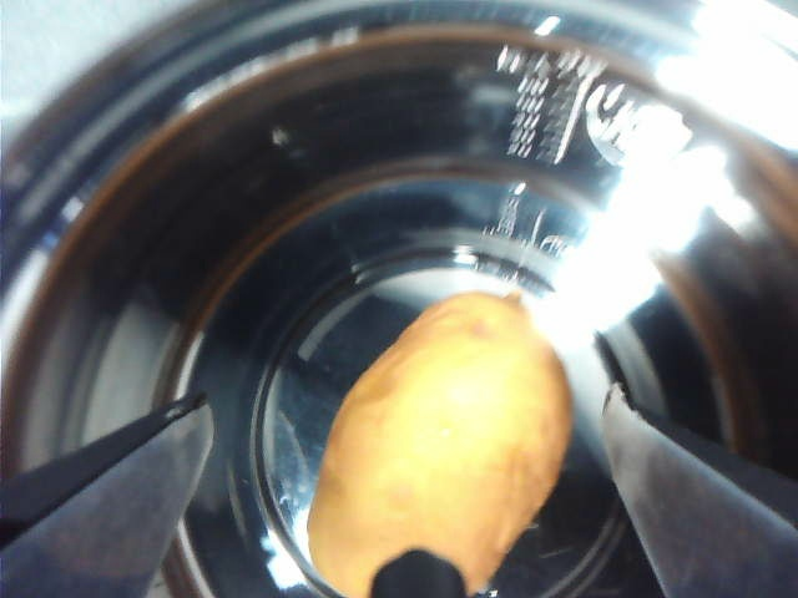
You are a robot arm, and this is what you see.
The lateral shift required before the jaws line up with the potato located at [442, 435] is 8 mm to the right.
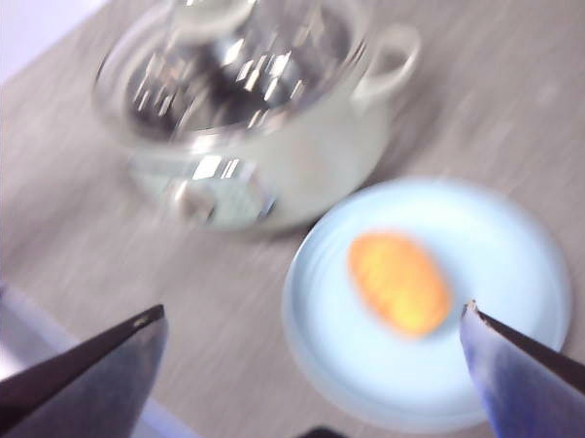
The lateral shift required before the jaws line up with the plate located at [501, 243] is 149 mm to the right.
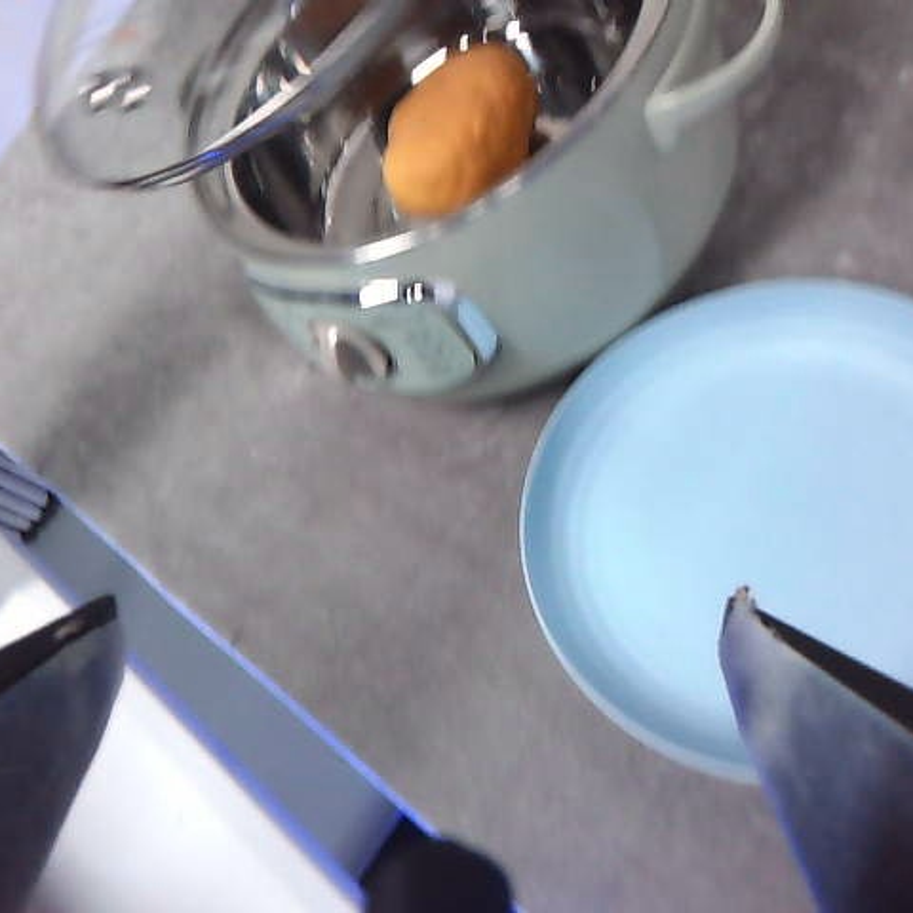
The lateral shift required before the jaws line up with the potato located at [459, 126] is 16 mm to the right.
